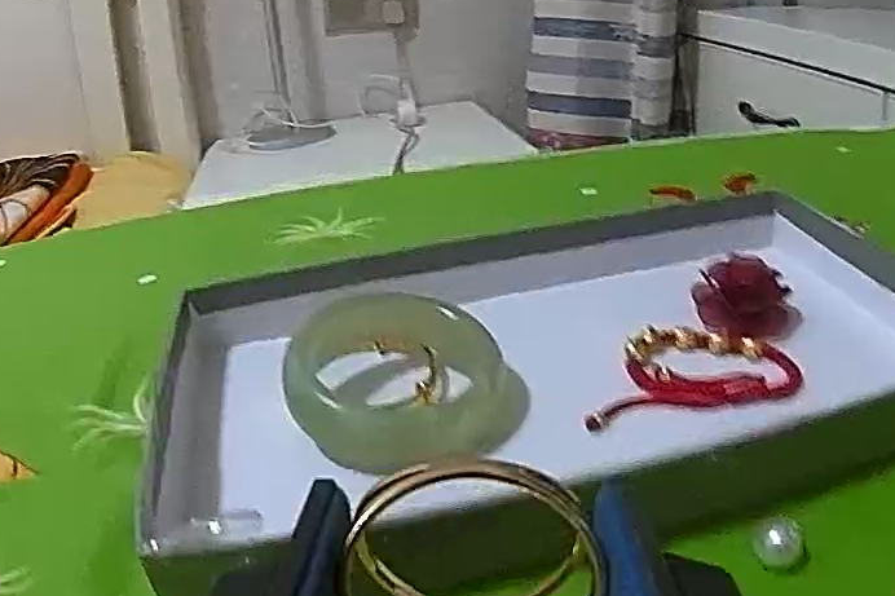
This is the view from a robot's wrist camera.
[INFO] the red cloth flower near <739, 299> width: 40 mm
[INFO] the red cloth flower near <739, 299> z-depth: 312 mm
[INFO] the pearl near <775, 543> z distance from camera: 205 mm
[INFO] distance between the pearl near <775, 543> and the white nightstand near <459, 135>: 1144 mm
